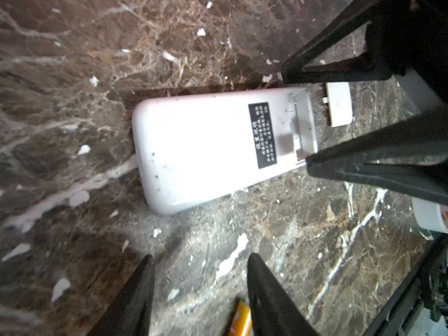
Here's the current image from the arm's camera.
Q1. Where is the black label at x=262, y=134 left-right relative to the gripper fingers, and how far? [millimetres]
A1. Right: 41 mm.

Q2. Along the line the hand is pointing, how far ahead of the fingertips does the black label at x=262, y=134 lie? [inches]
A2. 2.1 in.

